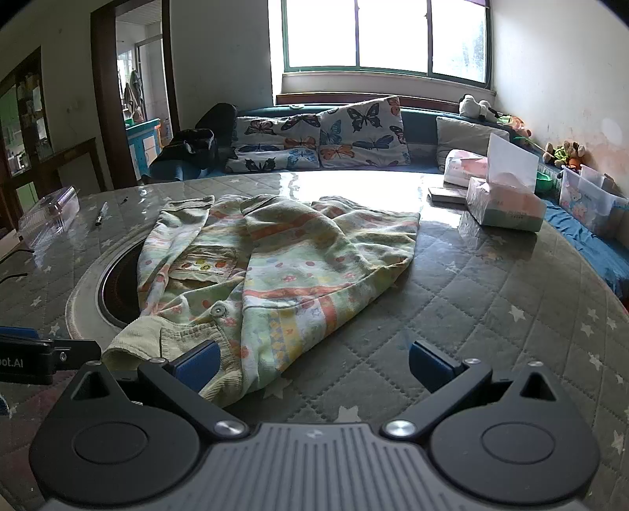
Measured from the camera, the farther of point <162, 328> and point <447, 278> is point <447, 278>.
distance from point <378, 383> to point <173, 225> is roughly 38.6 centimeters
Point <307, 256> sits 31.5 centimeters from the camera.
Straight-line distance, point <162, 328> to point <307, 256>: 16.6 centimeters.
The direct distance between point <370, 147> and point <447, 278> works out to 169.0 centimeters.
